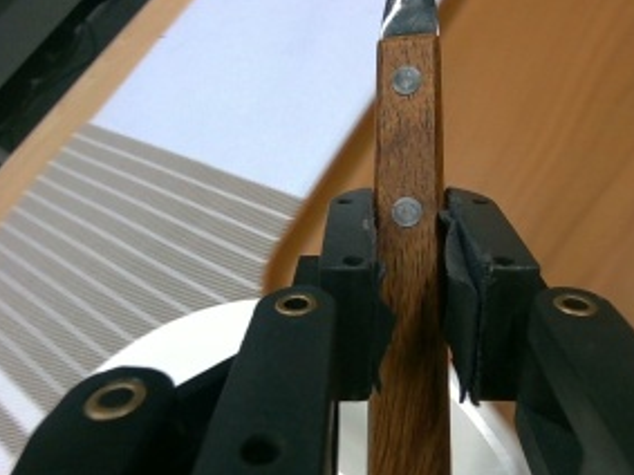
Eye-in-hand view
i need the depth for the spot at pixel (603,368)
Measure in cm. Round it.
Seen from the camera, the spot at pixel (603,368) lies at a depth of 6 cm.
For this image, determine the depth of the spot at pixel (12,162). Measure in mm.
The camera sees the spot at pixel (12,162) at a depth of 434 mm.
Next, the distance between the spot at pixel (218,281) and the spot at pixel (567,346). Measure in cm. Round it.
The 3D distance between the spot at pixel (218,281) and the spot at pixel (567,346) comes to 20 cm.
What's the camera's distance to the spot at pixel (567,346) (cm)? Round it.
The spot at pixel (567,346) appears at a camera distance of 6 cm.
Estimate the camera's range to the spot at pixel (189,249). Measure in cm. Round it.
In camera coordinates, the spot at pixel (189,249) has a depth of 27 cm.
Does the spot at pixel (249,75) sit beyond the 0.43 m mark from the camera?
No.
